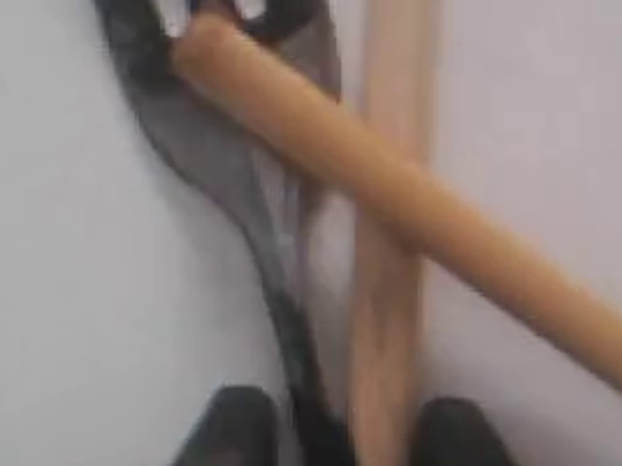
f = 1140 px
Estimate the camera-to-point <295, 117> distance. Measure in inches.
4.3 in
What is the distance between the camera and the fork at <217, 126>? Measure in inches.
4.5 in
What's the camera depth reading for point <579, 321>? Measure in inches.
4.6 in
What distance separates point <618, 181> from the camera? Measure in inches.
4.8 in
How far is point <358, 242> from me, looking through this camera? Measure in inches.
4.5 in
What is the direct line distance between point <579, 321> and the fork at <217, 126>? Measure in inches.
1.6 in
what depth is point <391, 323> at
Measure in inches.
4.5 in
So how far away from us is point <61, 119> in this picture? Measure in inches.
4.7 in
